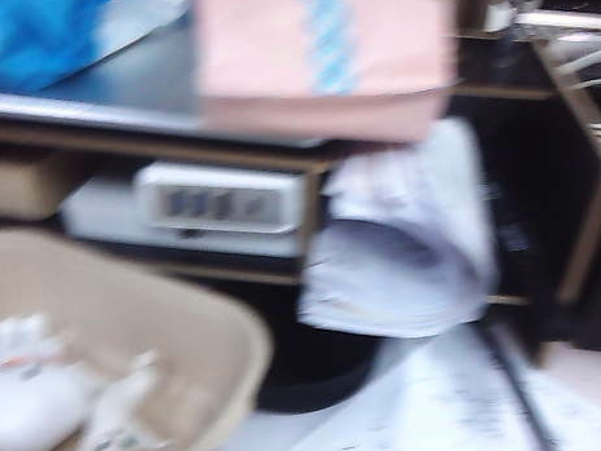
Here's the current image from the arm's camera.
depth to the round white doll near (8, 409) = 236 mm.
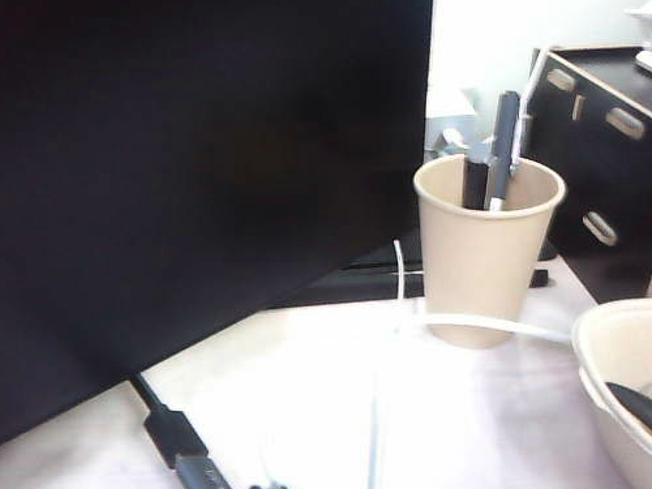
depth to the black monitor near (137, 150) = 217 mm.
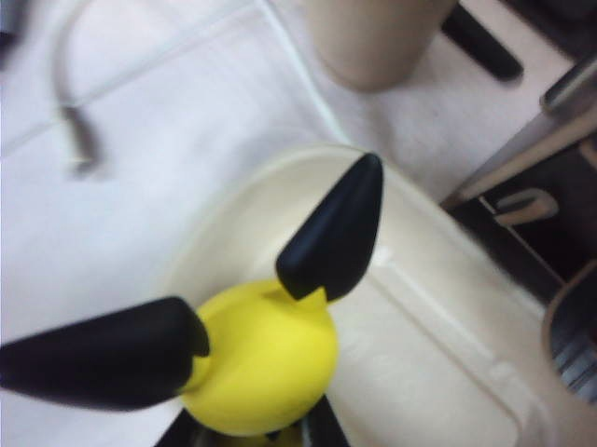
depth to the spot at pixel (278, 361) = 79 mm.
